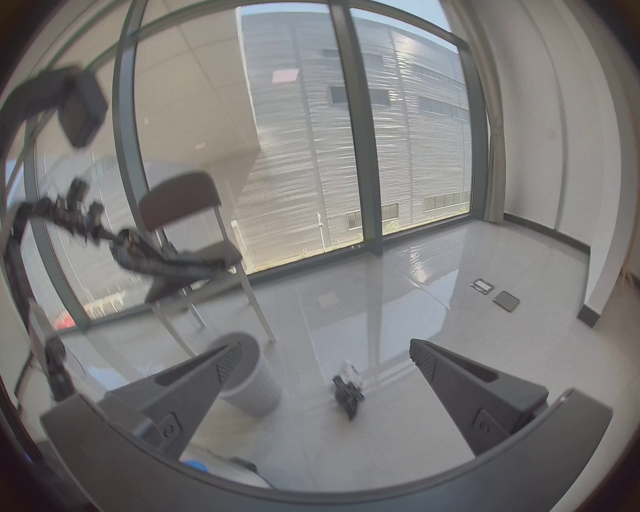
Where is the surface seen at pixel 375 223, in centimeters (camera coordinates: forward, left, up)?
(120.5, -38.7, 22.7)

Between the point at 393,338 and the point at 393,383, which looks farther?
the point at 393,338

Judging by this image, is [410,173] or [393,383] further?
[410,173]

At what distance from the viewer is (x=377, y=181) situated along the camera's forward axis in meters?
1.085

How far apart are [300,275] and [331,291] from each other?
0.303 metres

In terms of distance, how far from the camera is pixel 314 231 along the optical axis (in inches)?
50.66

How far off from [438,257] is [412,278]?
0.339 meters

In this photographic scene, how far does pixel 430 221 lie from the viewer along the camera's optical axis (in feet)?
5.109

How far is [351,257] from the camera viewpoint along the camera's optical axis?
1.338 meters

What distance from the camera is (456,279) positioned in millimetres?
888

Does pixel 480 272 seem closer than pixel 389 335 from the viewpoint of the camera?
No

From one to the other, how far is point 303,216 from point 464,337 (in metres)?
1.148

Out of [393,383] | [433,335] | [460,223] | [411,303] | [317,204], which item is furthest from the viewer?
[460,223]

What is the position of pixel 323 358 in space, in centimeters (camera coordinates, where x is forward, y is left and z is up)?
(65.9, -1.4, -41.4)

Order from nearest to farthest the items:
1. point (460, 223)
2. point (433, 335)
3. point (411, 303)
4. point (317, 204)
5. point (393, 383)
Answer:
point (393, 383) → point (433, 335) → point (411, 303) → point (317, 204) → point (460, 223)

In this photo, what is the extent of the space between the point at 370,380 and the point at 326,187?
1123mm

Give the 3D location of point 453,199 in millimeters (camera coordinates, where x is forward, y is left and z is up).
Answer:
(1554, -1411, 592)

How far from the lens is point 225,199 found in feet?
3.365

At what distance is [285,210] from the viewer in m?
1.165

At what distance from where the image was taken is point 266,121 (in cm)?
90.7

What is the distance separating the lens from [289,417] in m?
0.467

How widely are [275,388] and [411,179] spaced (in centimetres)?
163.3

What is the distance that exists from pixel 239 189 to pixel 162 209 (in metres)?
0.486
